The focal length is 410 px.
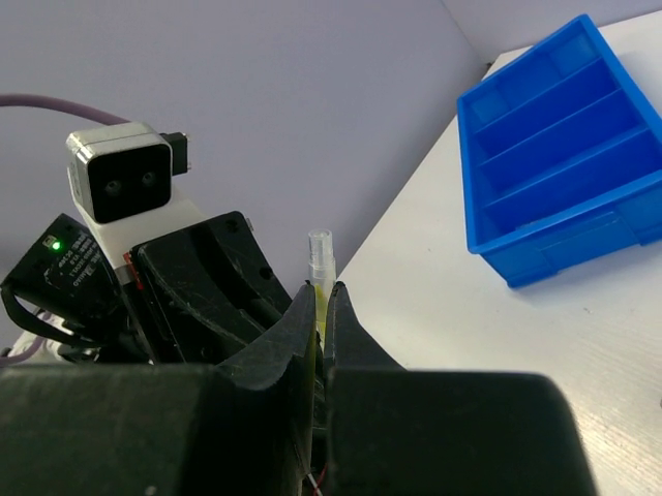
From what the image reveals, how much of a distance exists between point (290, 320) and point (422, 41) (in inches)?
32.94

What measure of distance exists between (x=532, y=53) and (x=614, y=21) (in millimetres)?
169

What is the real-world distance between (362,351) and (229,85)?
2.205 feet

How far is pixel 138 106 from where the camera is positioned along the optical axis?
615 millimetres

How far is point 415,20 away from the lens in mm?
789

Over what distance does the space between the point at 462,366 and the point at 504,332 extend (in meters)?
0.06

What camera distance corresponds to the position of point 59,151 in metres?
0.58

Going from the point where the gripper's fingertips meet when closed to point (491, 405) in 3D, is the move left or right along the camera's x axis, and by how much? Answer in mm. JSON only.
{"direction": "right", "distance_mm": 18}

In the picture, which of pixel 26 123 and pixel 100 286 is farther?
pixel 26 123

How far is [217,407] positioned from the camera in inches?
1.53

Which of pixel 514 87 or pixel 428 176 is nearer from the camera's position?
pixel 514 87

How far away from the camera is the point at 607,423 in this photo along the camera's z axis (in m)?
0.33

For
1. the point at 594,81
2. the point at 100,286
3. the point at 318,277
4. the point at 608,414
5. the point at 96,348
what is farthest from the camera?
the point at 594,81

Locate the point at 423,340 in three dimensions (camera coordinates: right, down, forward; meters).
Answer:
(0.107, 0.122, 0.518)

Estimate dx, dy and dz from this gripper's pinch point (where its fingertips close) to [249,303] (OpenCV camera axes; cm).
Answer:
(-3.8, 0.9, 4.7)

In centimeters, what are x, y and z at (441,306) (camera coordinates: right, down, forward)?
(13.2, 8.0, 53.2)

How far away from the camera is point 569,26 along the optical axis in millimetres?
546

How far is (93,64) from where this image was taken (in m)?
0.58

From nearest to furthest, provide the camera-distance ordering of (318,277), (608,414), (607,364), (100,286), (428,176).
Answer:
(318,277) → (100,286) → (608,414) → (607,364) → (428,176)

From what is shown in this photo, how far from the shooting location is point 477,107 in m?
0.65

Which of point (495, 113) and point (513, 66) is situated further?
point (495, 113)

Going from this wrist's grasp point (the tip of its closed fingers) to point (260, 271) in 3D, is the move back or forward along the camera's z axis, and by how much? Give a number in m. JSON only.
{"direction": "forward", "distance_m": 0.058}

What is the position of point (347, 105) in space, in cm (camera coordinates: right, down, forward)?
(1.3, -26.1, 76.0)

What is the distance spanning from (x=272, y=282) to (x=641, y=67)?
1.942ft

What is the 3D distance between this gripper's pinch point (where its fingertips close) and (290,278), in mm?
631

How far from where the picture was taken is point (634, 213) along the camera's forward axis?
36.1cm

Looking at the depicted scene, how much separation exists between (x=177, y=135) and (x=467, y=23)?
2.606 feet
